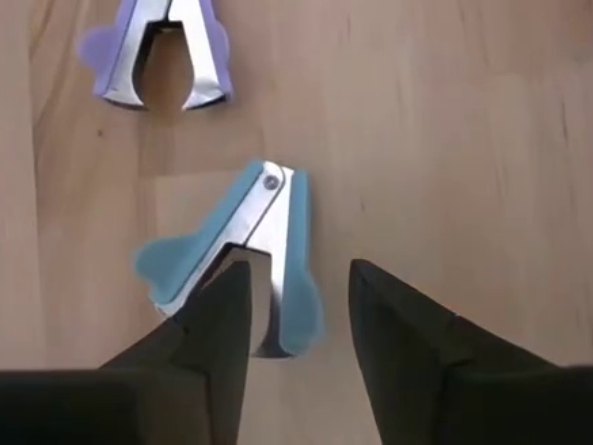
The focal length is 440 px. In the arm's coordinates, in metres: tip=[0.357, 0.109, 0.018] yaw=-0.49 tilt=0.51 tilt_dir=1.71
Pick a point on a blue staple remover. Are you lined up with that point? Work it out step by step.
Blue staple remover: pixel (240, 247)
Spot straight below the gripper: (317, 272)
Gap right in the picture ≈ -0.022 m
Gap up in the picture ≈ 0.007 m
Picture right, in the arm's axes = (cos(yaw), sin(yaw)) = (cos(-0.49), sin(-0.49)) = (0.882, -0.471)
Picture up, in the arm's axes = (-sin(yaw), cos(yaw)) = (0.471, 0.882)
Move = gap right × picture right + gap up × picture up = -0.022 × (0.882, -0.471) + 0.007 × (0.471, 0.882) = (-0.016, 0.017) m
New position = tip + move = (0.357, 0.109) + (-0.016, 0.017) = (0.341, 0.126) m
Length of the move = √((-0.016)² + 0.017²) = 0.023 m
Lined up (within 0.02 m)? 0.023 ≥ 0.02, so no
